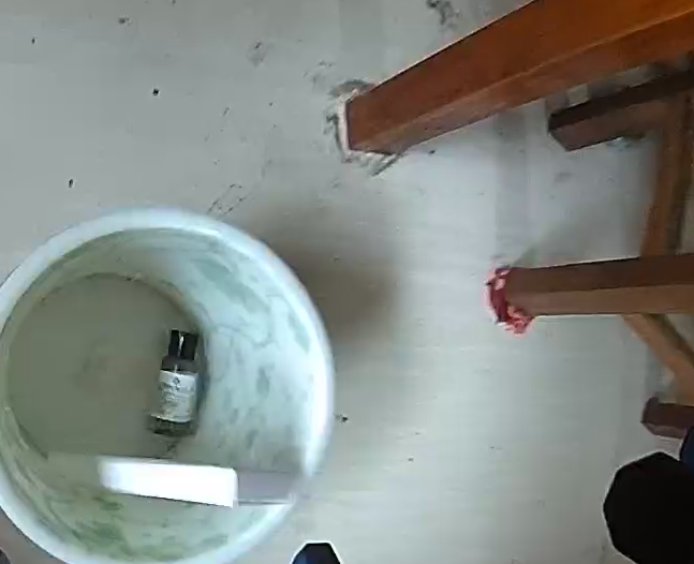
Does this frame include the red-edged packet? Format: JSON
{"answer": false}
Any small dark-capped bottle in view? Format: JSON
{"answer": true}
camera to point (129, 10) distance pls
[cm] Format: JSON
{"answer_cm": 47.7}
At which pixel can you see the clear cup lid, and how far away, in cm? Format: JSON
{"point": null, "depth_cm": null}
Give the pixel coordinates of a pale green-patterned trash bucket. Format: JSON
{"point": [318, 370]}
